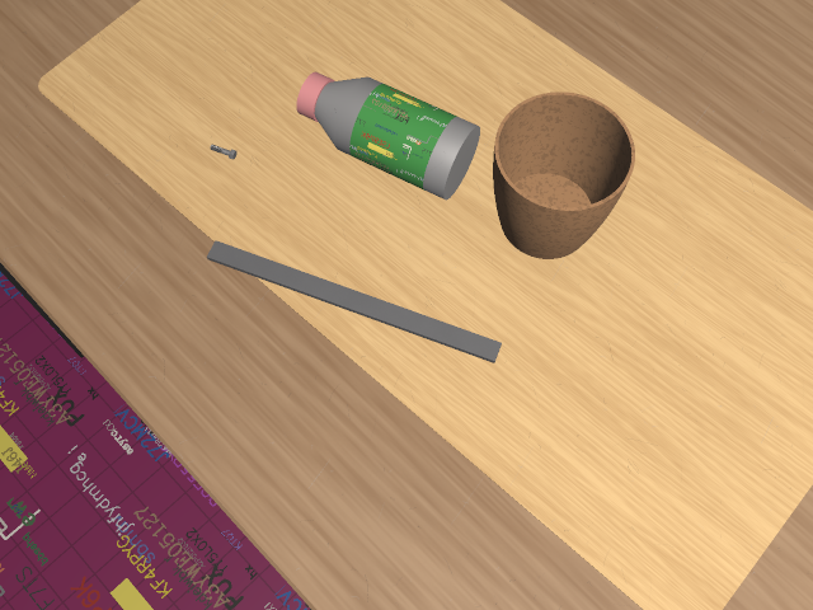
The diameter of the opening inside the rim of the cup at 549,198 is 0.077 m.
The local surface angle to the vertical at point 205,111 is 90°.
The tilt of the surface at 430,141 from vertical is 68°.
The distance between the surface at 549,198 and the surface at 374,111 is 0.129 m.
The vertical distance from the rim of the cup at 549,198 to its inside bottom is 0.074 m.
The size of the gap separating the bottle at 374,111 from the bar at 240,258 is 0.077 m.
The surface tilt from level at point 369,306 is 1°.
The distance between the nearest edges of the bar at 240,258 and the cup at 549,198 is 0.063 m.
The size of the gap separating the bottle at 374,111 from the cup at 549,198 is 0.022 m.
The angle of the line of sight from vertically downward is 24°.
